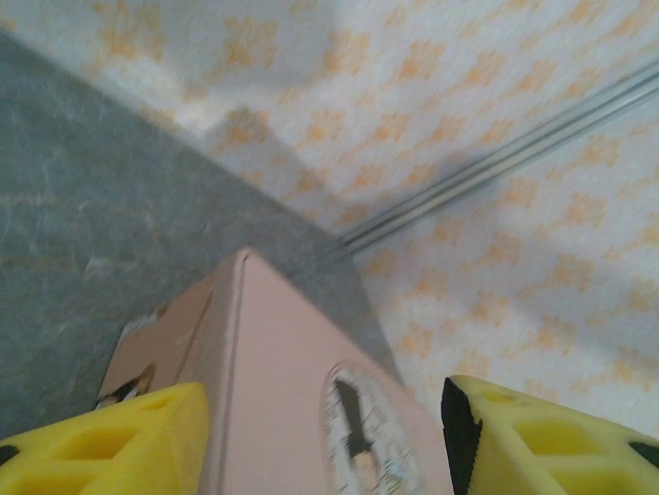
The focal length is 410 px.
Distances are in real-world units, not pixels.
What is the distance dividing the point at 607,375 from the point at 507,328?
0.13 metres

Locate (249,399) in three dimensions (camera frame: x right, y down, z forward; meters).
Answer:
(-0.027, 0.054, 0.143)

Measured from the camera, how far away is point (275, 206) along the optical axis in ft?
1.61

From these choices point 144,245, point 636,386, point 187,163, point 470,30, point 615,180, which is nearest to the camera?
point 144,245

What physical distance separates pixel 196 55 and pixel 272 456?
1.049 feet

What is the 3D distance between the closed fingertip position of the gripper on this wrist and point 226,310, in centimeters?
8.2

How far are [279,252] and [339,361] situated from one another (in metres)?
0.23

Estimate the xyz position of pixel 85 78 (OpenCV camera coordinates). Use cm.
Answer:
(-17.5, -12.4, 29.4)

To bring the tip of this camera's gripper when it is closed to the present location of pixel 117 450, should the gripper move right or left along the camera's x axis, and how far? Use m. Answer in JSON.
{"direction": "left", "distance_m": 0.039}

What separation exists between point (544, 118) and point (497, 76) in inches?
6.48

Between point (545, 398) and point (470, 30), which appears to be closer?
point (470, 30)

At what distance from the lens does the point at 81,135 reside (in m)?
0.26

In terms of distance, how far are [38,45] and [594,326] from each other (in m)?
0.67

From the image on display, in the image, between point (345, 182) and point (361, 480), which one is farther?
point (345, 182)

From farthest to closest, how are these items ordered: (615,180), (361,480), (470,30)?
1. (615,180)
2. (470,30)
3. (361,480)

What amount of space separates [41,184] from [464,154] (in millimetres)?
560

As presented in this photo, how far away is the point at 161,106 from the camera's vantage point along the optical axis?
0.36 metres

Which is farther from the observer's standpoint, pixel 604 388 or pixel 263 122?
pixel 604 388

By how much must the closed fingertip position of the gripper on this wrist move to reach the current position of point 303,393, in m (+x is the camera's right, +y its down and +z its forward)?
(-0.010, 0.029, 0.083)

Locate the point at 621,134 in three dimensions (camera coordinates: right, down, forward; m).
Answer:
(0.437, -0.167, 0.590)

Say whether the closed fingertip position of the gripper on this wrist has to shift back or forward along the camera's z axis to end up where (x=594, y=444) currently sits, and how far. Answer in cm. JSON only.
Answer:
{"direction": "back", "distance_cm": 3.1}

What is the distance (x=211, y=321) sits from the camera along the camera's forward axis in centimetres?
16.4

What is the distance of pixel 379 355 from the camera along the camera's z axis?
1.832ft

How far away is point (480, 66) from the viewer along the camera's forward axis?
46.8 cm

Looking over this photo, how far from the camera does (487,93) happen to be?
51.3 cm

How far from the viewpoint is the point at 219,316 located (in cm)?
16.3

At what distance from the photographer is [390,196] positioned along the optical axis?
2.165ft
